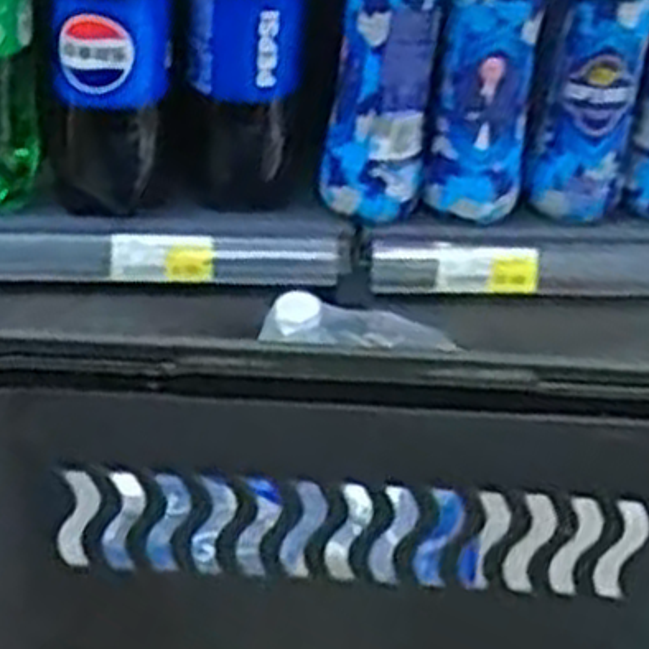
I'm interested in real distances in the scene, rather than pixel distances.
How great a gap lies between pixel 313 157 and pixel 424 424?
534mm

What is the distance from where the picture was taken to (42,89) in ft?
3.510

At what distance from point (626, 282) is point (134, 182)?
0.444 m

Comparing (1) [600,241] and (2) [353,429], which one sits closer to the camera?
(2) [353,429]

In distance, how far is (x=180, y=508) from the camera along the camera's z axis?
646 millimetres

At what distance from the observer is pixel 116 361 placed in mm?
606

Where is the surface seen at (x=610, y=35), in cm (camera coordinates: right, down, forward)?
(24.0, -24.4, 108.4)

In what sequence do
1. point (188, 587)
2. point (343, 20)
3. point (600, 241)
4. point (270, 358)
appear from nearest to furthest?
point (270, 358), point (188, 587), point (343, 20), point (600, 241)

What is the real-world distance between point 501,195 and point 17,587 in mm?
611

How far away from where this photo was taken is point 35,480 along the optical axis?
0.631 metres

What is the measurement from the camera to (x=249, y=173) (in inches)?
43.68

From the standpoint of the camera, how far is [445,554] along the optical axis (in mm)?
669

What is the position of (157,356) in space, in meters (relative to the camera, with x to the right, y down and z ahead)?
(-0.079, 0.015, 0.603)

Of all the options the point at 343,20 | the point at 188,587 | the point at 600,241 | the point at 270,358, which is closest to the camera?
the point at 270,358

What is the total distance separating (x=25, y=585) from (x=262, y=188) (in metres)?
0.525

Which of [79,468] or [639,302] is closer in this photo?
[79,468]

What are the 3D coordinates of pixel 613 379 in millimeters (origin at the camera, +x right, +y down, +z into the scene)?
(136, 25, 627)

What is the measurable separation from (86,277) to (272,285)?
160 mm

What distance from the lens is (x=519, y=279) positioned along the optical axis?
1.145m

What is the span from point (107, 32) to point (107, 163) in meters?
0.151

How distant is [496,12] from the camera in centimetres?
106.4

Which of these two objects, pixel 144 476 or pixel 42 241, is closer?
pixel 144 476

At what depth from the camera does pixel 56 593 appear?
66.9 centimetres
